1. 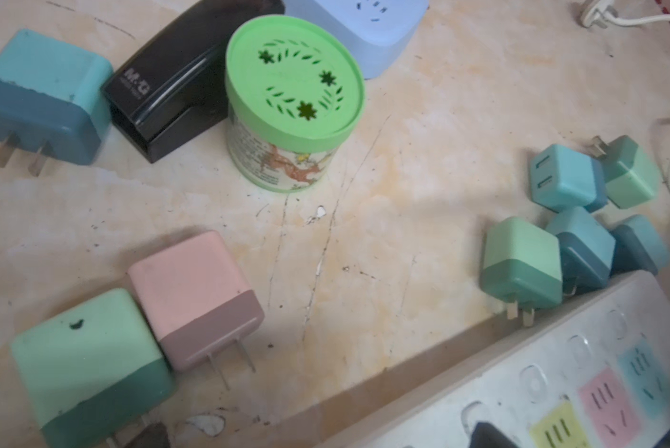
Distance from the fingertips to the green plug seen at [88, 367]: 8.5 centimeters.
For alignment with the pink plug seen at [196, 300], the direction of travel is left.
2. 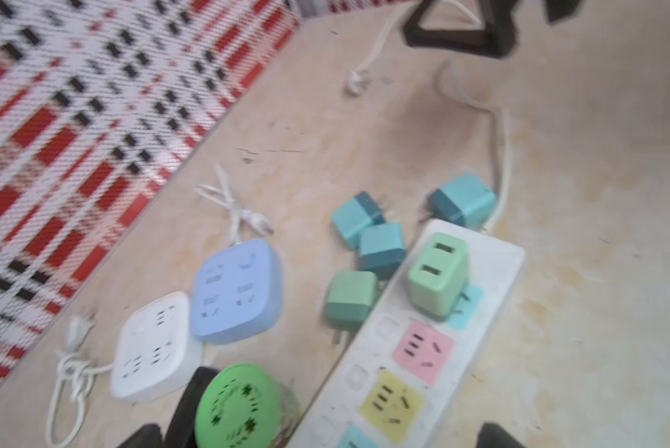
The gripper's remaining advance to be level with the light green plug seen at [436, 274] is 11.6 centimeters.
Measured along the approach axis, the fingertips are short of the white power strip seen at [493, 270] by 14.6 centimeters.
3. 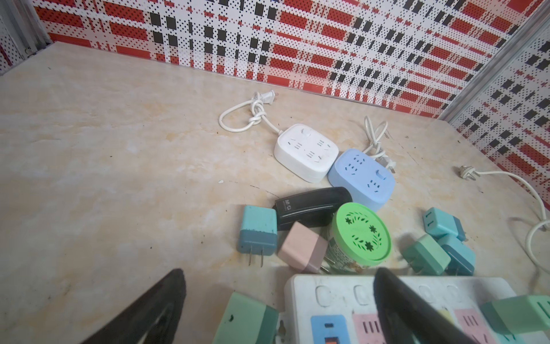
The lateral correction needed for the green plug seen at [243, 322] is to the left.
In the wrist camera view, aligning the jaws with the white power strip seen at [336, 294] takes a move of 5.6 centimeters right and 9.7 centimeters down.
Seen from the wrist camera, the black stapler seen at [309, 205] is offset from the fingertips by 4.0 centimeters right.
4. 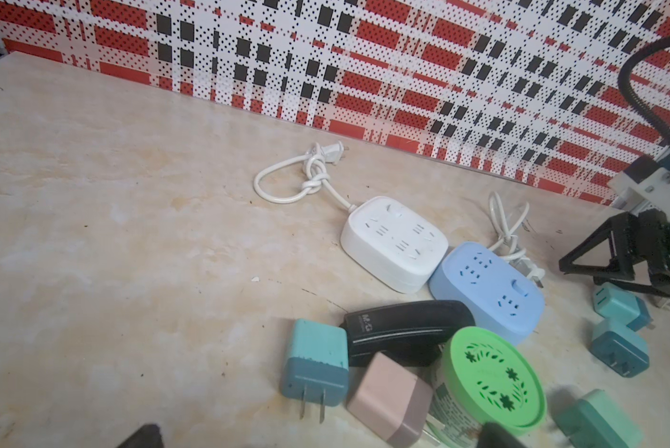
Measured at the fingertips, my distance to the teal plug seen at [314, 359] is 11.6 centimeters.
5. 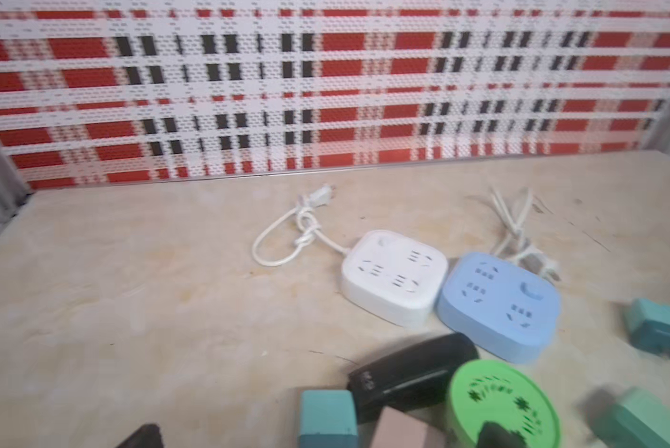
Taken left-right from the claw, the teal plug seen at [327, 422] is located 0.8 centimeters right.
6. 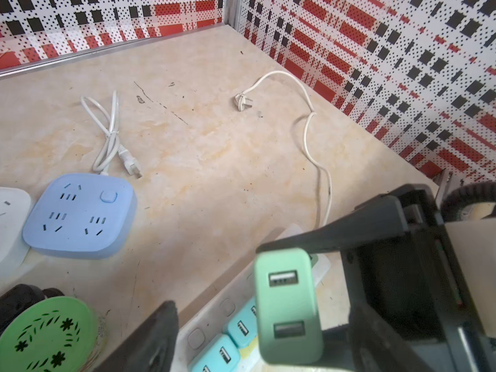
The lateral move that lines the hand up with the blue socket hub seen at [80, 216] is 21.6 centimeters left.
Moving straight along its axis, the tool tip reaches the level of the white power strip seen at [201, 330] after 8.9 centimeters.
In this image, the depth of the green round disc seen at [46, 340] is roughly 19.3 centimeters.
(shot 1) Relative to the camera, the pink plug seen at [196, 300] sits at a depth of 13.0 centimeters.
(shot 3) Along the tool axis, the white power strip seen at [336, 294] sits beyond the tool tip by 5.4 centimeters.
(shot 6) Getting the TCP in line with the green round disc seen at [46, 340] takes 18.5 centimeters left and 11.0 centimeters down.
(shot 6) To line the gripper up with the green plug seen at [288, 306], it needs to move 1.1 centimeters right.
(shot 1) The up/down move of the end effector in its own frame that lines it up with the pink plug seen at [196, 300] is 1.6 centimeters up.
